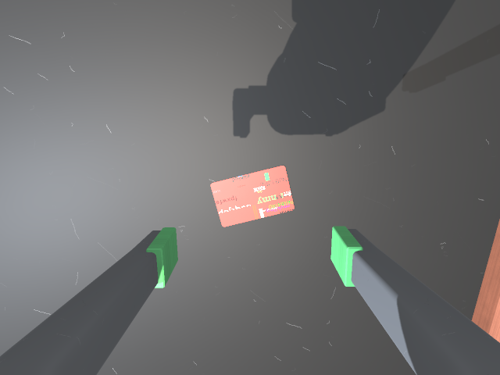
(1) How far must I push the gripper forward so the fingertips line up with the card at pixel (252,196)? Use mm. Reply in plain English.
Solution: 221 millimetres or so.
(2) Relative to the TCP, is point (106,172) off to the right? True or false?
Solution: False.
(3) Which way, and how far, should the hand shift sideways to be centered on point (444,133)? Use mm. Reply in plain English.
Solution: My estimate is 210 millimetres to the right.
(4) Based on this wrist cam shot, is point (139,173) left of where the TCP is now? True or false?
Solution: True.
